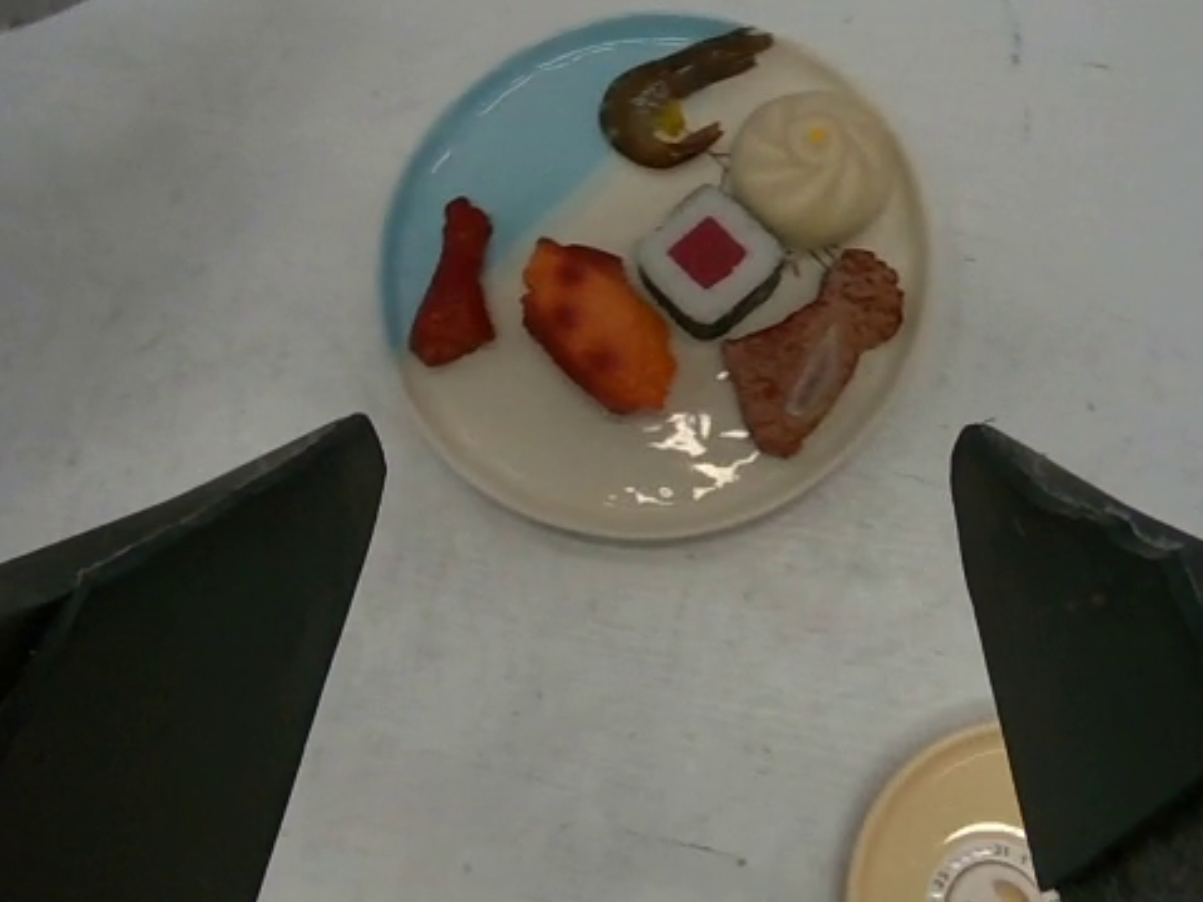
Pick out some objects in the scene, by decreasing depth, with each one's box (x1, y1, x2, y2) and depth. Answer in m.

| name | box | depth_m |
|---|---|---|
| blue and white plate | [382, 15, 929, 540] | 0.390 |
| brown shrimp | [600, 28, 774, 168] | 0.380 |
| orange roasted chicken wing | [522, 239, 676, 415] | 0.346 |
| brown meat slice | [723, 249, 904, 457] | 0.344 |
| sushi roll | [635, 186, 786, 339] | 0.342 |

